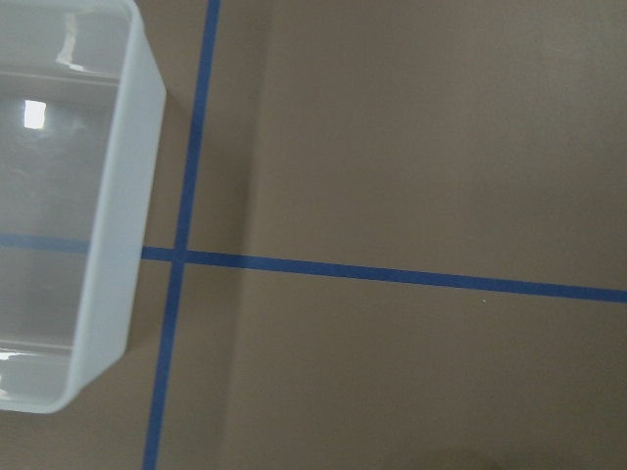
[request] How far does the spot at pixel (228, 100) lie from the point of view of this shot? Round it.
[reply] 14 inches.
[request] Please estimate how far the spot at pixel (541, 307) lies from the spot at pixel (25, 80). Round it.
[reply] 18 inches.
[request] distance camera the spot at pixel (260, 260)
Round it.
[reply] 14 inches.
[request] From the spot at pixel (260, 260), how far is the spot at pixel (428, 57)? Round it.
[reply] 9 inches.
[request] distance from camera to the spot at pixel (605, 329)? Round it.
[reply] 14 inches.
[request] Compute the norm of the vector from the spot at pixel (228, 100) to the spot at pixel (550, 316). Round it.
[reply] 12 inches.
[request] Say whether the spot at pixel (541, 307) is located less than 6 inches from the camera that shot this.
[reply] No.
